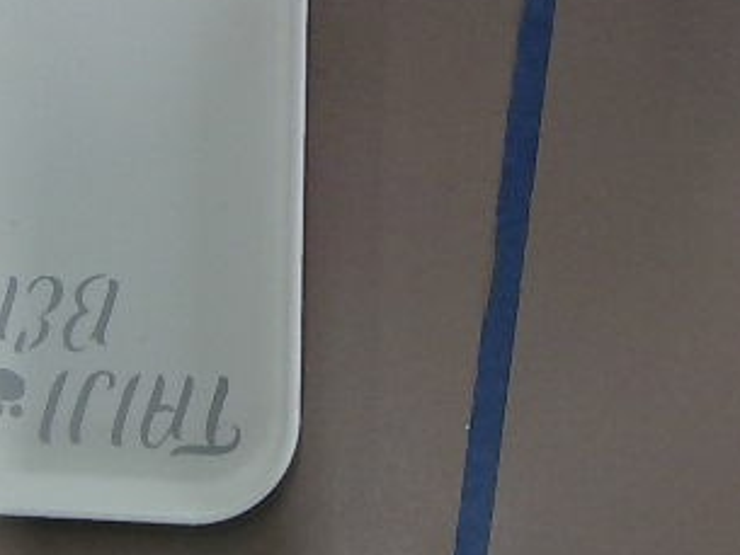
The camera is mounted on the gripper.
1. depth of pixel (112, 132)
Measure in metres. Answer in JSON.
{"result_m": 0.344}
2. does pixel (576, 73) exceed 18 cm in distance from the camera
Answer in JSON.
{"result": true}
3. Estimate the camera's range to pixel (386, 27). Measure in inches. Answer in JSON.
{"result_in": 13.2}
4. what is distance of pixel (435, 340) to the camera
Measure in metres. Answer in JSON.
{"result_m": 0.347}
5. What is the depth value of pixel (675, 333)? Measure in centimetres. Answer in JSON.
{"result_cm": 34.3}
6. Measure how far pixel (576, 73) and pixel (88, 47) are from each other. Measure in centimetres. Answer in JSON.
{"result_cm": 14.9}
